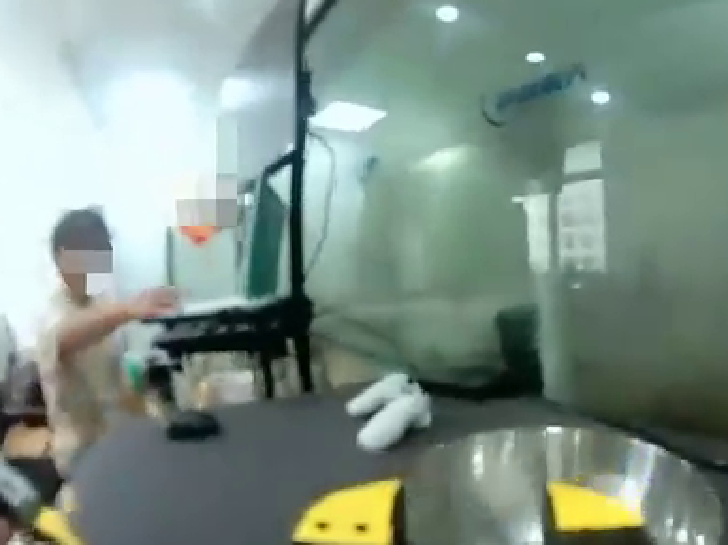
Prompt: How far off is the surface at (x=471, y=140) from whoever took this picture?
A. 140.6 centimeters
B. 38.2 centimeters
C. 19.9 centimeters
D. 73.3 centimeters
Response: D.

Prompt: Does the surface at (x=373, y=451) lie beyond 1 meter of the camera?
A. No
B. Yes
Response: A.

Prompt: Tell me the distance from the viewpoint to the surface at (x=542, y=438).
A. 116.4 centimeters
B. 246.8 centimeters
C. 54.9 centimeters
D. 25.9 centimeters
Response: D.

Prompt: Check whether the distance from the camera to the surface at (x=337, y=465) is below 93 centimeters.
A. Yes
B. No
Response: A.

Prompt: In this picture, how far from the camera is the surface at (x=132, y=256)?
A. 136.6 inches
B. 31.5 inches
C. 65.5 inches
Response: A.

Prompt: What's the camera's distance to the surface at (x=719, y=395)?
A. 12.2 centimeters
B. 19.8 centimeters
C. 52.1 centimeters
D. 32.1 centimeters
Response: D.

